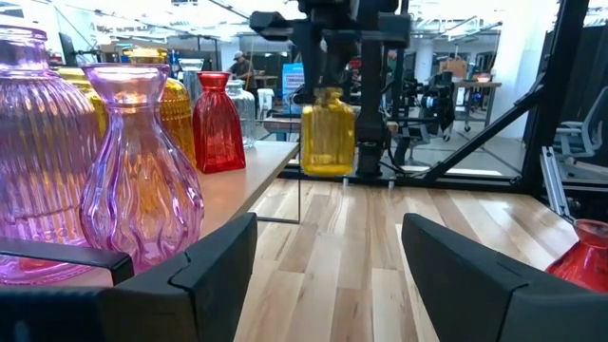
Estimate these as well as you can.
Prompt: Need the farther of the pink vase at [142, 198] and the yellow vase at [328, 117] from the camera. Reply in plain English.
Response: Looking at the pink vase at [142, 198] and the yellow vase at [328, 117], the one further back is the yellow vase.

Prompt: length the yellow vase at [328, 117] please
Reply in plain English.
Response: Judging from the image, the yellow vase at [328, 117] is about 0.098 m long.

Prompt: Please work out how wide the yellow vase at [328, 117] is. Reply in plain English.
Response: The yellow vase at [328, 117] is approximately 0.057 m in width.

